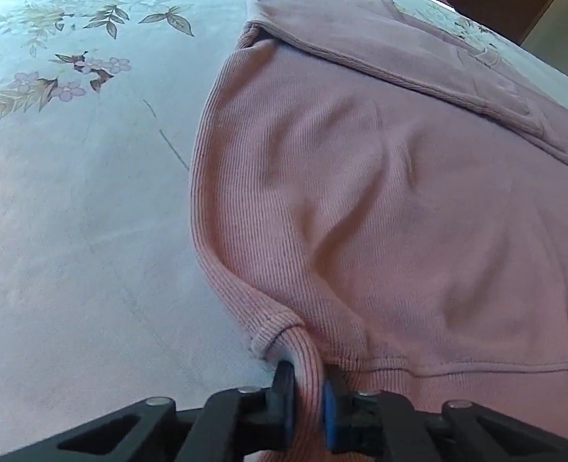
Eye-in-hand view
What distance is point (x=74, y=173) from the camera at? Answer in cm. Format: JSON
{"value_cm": 18.5}

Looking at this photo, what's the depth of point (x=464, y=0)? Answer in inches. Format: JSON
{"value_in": 106.1}

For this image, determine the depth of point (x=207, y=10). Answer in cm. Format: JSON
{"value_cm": 33.9}

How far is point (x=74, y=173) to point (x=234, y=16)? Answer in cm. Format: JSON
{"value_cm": 23.7}

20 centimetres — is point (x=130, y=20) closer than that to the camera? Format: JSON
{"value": false}

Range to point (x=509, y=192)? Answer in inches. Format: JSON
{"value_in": 11.7}

